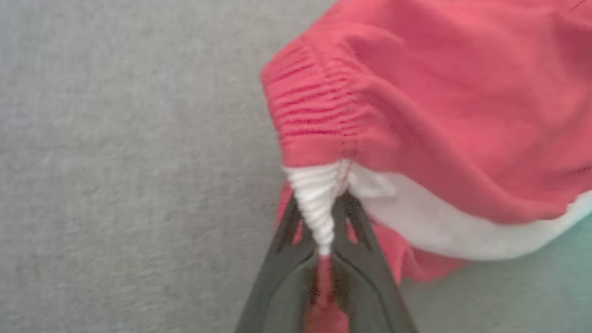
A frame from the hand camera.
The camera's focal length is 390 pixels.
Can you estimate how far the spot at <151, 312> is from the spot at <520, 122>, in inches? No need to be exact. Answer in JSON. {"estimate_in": 6}
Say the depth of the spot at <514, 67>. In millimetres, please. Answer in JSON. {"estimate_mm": 139}
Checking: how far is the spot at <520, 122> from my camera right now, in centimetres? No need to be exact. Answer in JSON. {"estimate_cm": 15}
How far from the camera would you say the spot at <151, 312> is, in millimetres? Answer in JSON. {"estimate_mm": 125}
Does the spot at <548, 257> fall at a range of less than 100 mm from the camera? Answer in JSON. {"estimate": false}
